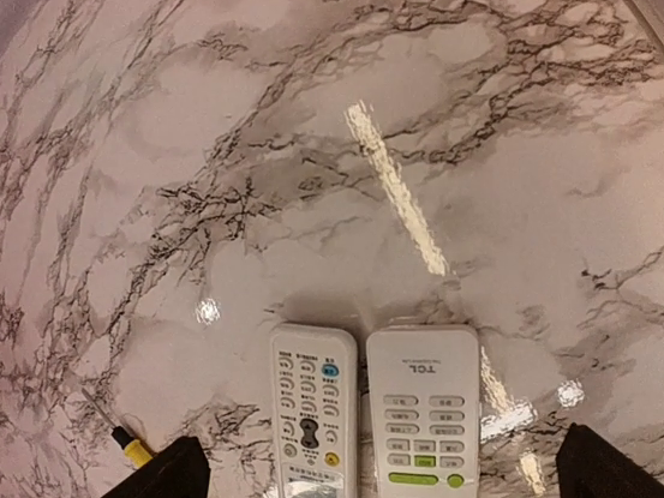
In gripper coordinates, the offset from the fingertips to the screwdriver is 7.6 inches to the left, 6.6 inches down and 4.2 inches forward.
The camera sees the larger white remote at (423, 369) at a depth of 7.6 inches.
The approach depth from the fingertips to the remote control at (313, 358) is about 3.8 inches.
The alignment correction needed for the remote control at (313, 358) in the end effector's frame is 1.3 inches to the left and 1.9 inches down.
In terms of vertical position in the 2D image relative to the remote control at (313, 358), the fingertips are further down.
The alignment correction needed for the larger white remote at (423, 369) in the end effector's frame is 0.8 inches to the right and 1.9 inches down.
